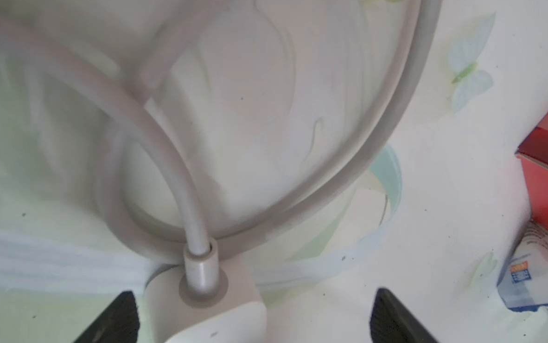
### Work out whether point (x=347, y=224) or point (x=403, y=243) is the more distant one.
Point (x=403, y=243), I'd say.

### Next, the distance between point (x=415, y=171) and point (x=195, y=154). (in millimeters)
Roughly 124mm.

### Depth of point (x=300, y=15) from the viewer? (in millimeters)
101mm, roughly.

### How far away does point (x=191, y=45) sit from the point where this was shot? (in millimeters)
Around 89mm.

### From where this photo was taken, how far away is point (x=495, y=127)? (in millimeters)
Maybe 195mm.

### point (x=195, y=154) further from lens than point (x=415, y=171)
nope

